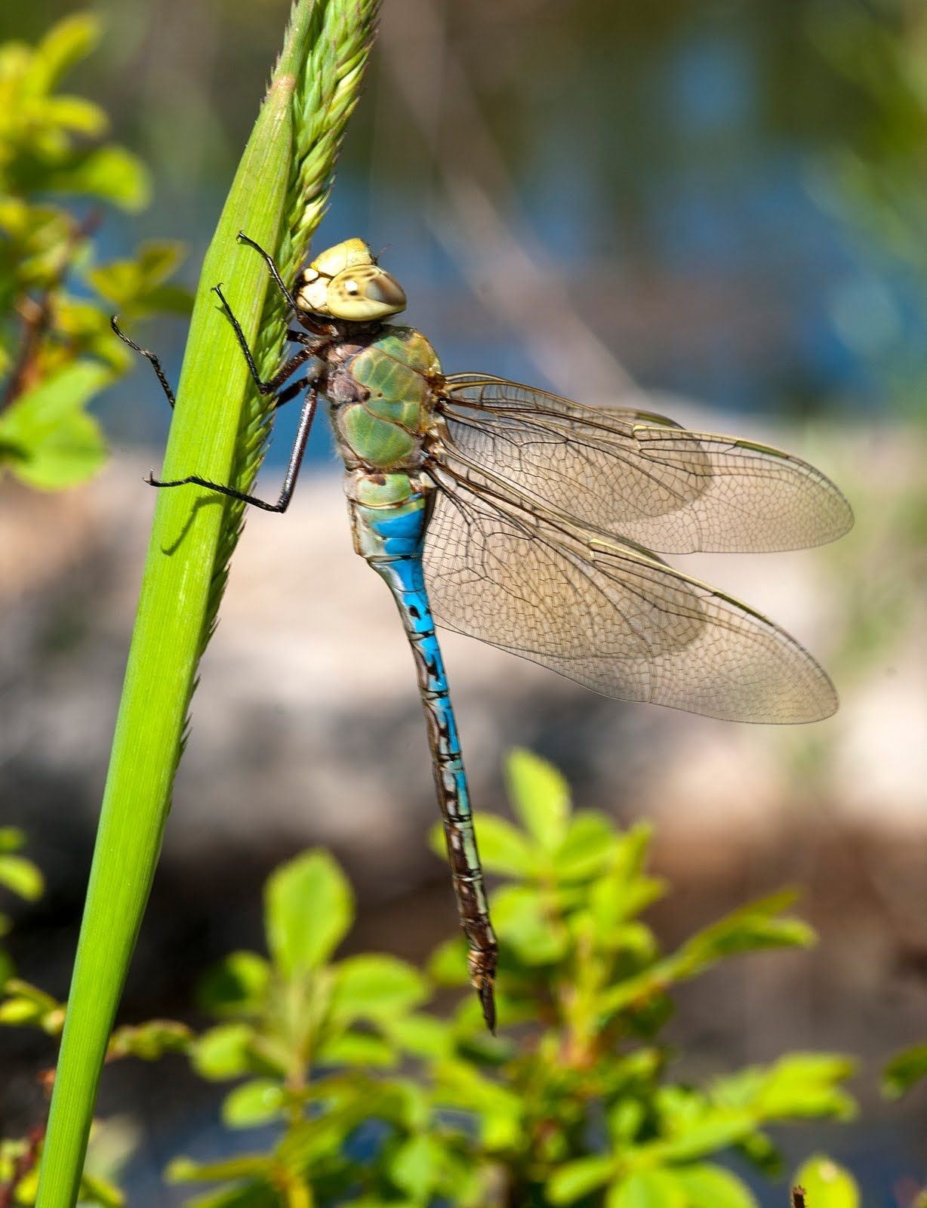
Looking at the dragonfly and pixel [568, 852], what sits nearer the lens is pixel [568, 852].
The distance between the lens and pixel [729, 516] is 16 cm.
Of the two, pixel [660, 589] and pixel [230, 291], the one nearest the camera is pixel [230, 291].
